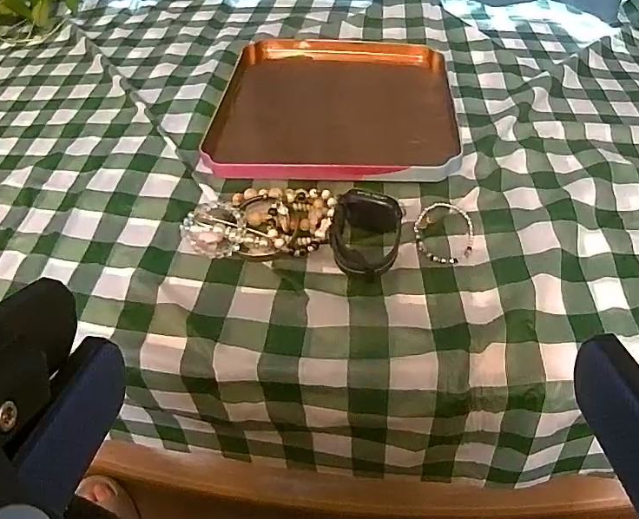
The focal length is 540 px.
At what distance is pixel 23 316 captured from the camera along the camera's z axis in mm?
86

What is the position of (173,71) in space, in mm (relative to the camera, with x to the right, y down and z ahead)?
(-187, -231, 623)

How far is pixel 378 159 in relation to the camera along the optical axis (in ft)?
1.66

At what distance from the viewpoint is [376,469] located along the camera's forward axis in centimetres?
43.2

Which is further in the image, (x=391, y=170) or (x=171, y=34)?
(x=171, y=34)

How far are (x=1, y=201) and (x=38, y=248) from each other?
9.8 cm

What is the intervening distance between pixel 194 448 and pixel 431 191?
12.71 inches

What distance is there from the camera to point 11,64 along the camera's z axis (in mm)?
679

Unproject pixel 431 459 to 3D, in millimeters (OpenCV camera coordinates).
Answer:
(86, 161, 398)

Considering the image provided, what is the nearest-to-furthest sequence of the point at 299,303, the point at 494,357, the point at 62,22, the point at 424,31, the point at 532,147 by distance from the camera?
1. the point at 494,357
2. the point at 299,303
3. the point at 532,147
4. the point at 424,31
5. the point at 62,22

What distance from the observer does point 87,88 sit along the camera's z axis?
61.7cm

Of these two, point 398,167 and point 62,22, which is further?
point 62,22

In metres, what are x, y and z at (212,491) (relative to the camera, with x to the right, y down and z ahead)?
(-0.169, 0.368, 0.772)

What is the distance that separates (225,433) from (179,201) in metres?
0.21

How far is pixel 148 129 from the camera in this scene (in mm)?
543

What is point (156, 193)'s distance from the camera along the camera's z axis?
1.571 ft

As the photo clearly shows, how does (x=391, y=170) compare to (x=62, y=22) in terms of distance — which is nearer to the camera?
(x=391, y=170)

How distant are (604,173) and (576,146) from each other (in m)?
0.06

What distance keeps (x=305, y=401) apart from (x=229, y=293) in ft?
0.33

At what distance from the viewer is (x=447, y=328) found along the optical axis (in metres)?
0.38

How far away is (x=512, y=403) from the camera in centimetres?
34.2

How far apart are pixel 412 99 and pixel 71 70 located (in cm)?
46.5

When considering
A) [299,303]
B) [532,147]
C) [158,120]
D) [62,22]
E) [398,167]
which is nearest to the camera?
[299,303]
